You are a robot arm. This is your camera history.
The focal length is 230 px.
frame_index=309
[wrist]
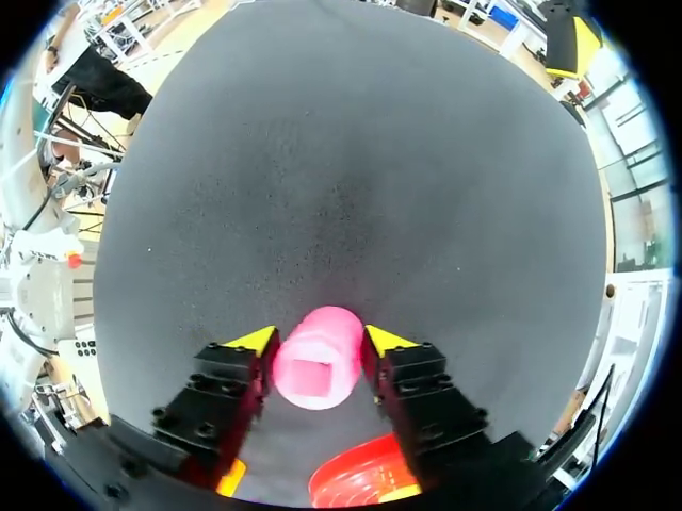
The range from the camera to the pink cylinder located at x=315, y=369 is 73 millimeters.
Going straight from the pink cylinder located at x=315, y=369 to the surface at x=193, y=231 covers 121 millimeters.
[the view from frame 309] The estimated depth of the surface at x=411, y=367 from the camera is 64 millimeters.
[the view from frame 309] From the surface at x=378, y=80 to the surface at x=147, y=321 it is 269 millimeters.
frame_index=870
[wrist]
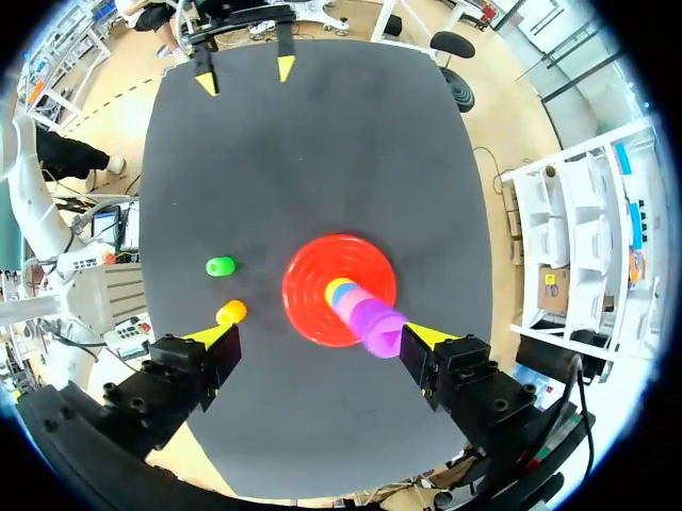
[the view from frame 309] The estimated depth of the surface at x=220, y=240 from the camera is 134 millimeters.
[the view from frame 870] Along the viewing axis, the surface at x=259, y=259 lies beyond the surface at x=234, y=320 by 55 millimeters.
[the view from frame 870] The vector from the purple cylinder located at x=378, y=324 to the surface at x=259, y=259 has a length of 234 millimeters.
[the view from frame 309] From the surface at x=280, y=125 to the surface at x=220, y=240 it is 90 millimeters.
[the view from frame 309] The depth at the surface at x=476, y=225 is 131 millimeters.
